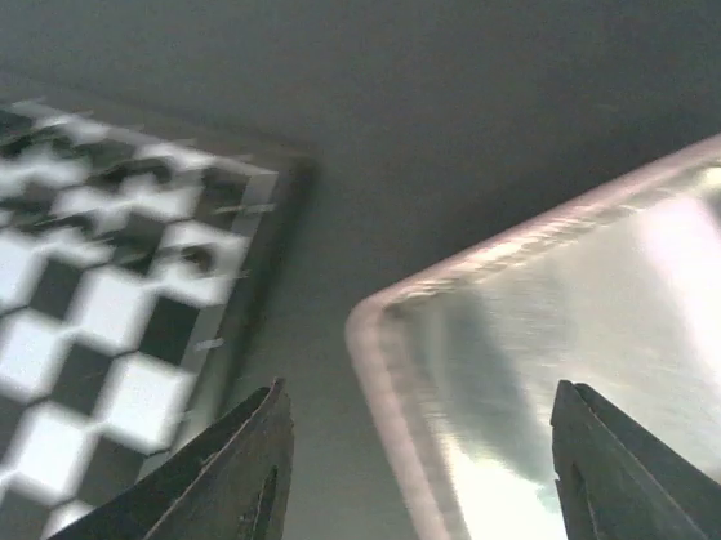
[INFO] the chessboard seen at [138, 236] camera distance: 23.2 cm
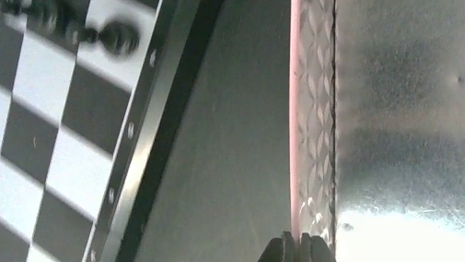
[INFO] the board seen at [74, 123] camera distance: 15.5 cm
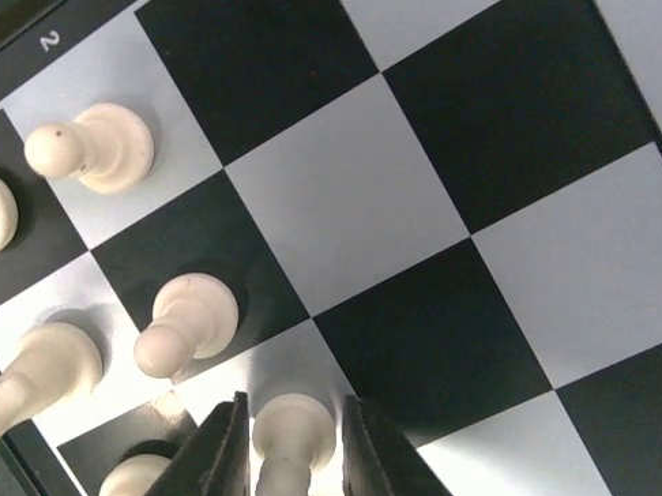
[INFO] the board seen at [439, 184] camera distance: 9.0 cm
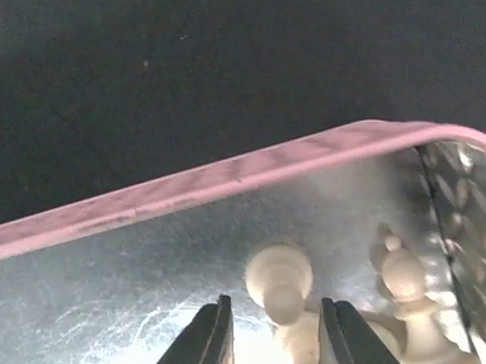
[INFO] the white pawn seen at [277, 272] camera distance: 11.9 cm
